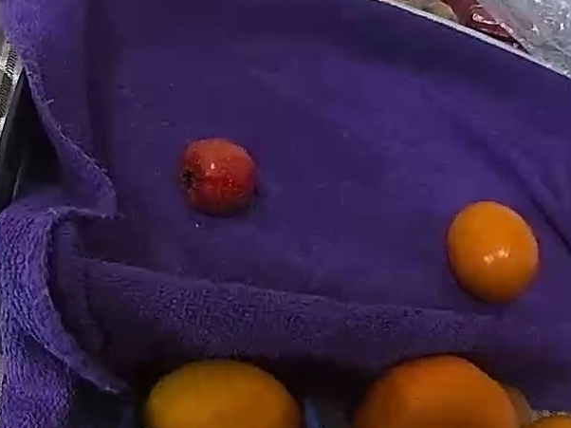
Query: If I crop a thin strip at a time from the right side, which of the small red fruit at (218,176) or the tangerine at (493,251) stays in the picture longer?
Result: the small red fruit
Query: On a mirror-reversed display of this view, which side of the small red fruit at (218,176) would the tangerine at (493,251) show up on, right or left?
Result: left
Query: Using the usual image convention with the origin at the top-left corner, which has a greater row index: the small red fruit at (218,176) or the tangerine at (493,251)?
Result: the tangerine
